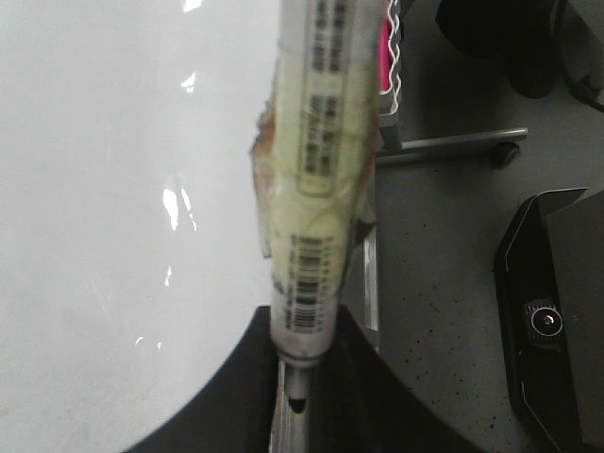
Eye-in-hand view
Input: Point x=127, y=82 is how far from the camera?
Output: about 266 mm
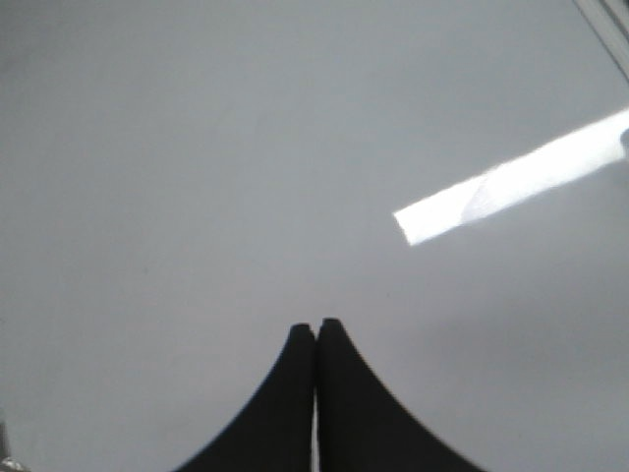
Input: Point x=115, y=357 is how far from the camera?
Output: about 366 mm
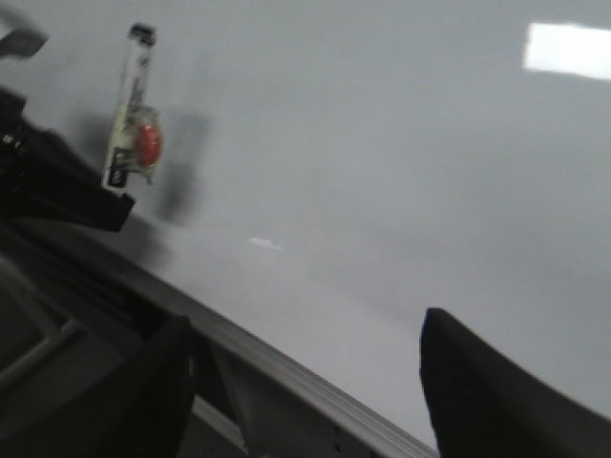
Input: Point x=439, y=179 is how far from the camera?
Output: about 280 mm
